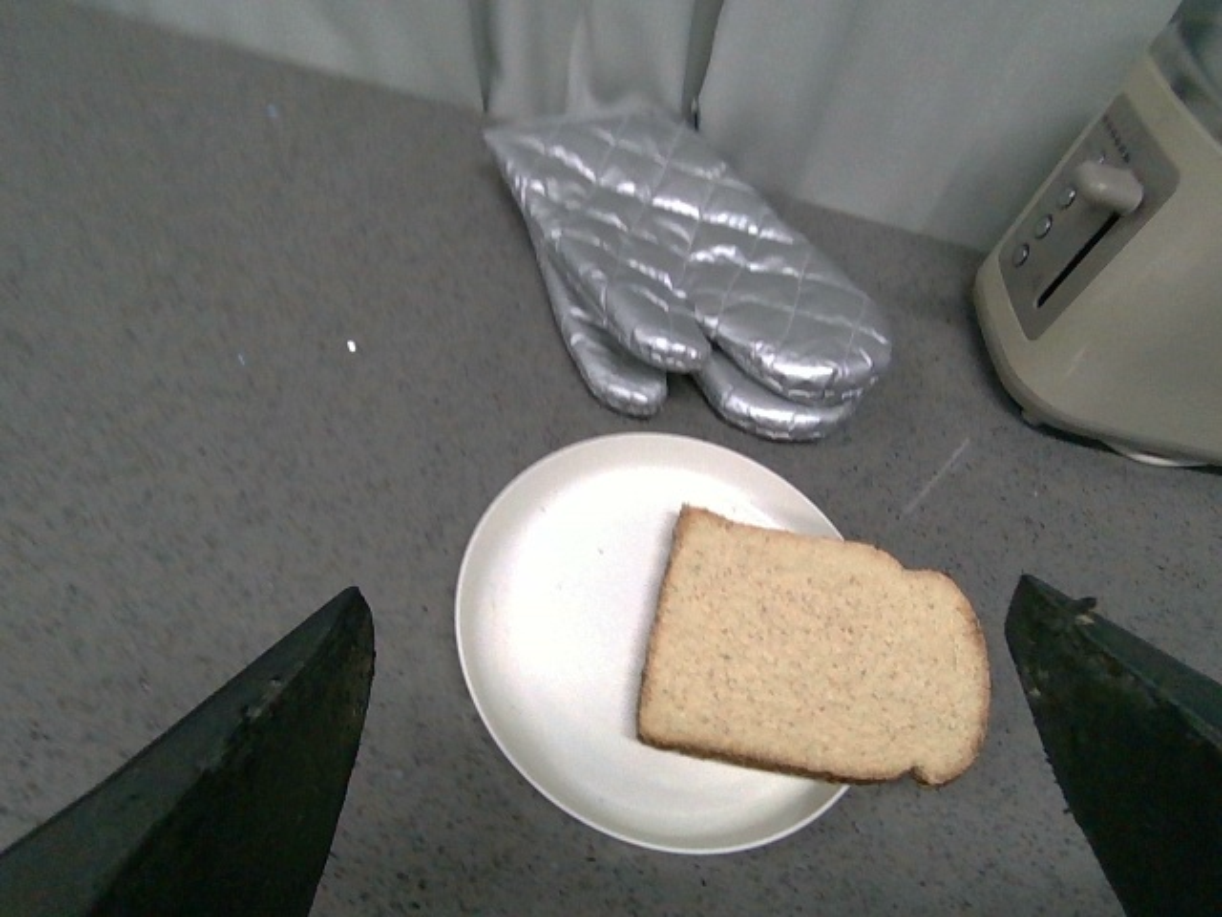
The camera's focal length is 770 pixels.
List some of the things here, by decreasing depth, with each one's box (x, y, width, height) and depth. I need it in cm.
- silver oven mitt: [485, 113, 405, 326]; 44.5 cm
- beige toaster: [974, 0, 248, 464]; 40.1 cm
- white plate: [456, 434, 390, 420]; 34.5 cm
- bread slice: [638, 506, 353, 279]; 31.8 cm

